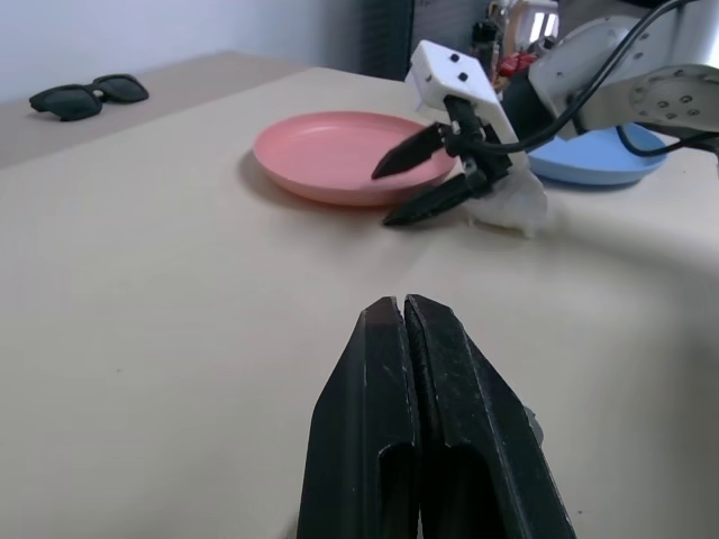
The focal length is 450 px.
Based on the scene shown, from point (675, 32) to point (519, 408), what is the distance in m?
0.288

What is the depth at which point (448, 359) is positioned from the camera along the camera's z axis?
70 millimetres

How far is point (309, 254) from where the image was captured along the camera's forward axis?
1.020ft

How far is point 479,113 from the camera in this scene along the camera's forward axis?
277mm

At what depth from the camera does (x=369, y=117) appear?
1.597 ft

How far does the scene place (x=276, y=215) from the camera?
350mm

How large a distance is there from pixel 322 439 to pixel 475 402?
0.022m

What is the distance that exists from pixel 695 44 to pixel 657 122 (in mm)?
47

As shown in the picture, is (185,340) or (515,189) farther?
(515,189)

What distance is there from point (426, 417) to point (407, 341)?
17 mm

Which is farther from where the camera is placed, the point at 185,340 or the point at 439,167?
the point at 439,167

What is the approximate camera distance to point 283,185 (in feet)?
1.198

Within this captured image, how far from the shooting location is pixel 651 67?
0.833ft

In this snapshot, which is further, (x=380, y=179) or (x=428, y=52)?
(x=380, y=179)

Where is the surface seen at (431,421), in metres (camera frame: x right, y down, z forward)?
(0.010, 0.021, 0.062)

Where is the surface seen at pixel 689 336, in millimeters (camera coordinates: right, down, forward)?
(196, 39, 262)

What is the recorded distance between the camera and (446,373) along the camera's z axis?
67mm

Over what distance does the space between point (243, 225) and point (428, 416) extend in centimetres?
29.6

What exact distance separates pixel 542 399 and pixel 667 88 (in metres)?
0.198

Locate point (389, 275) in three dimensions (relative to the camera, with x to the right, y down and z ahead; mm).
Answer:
(19, 3, 296)

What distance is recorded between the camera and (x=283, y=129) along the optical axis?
45.5 centimetres
